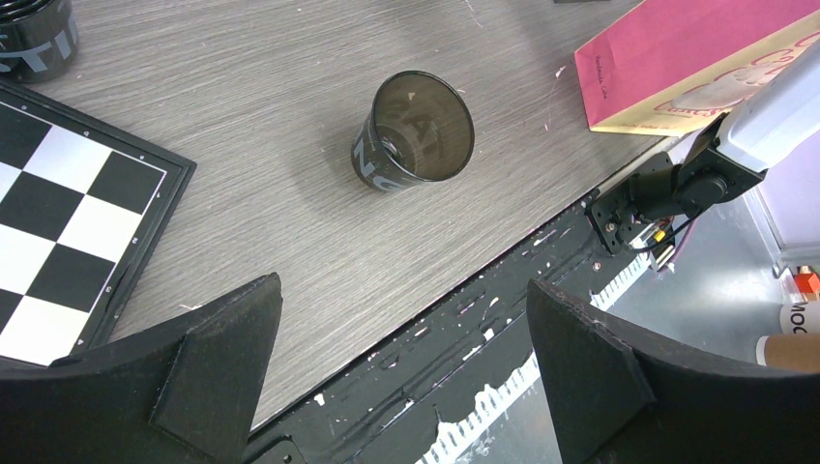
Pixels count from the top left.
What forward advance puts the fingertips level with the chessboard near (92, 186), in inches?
4.7 in.
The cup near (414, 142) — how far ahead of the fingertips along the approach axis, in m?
0.230 m.
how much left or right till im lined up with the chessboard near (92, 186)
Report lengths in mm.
Left 210 mm.
